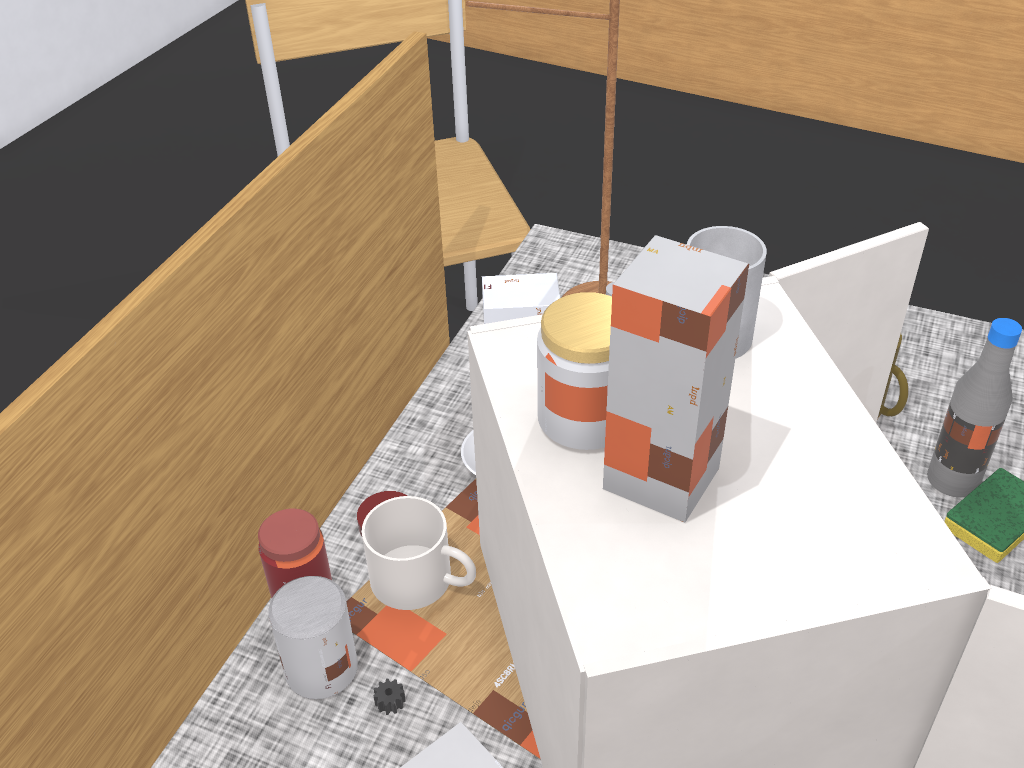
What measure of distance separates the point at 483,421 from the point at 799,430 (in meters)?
0.290

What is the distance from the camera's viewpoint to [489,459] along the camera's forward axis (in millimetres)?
1064

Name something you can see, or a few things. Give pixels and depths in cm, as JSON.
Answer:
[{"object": "gear", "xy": [389, 696], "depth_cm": 110.9}, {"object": "mug", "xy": [408, 538], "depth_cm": 125.8}]

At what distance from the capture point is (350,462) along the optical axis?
1.740 m

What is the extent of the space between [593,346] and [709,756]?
1.111 ft

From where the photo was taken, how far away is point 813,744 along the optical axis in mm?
922

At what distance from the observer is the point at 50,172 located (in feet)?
10.640

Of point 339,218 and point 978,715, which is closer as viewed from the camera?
point 978,715

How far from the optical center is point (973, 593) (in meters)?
0.825

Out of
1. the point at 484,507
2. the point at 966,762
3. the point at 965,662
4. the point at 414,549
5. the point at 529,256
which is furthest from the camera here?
the point at 529,256

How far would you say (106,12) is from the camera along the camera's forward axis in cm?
356.5

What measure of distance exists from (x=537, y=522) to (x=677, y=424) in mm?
143

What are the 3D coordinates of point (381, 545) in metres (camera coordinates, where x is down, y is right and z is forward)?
(0.178, -0.144, 1.243)

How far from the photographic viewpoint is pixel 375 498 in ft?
4.269

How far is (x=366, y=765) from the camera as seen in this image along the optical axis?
1.073 metres

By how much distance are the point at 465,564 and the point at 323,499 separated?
562mm

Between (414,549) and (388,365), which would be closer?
(414,549)

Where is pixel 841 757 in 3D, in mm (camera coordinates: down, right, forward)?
(315, 278, 950)
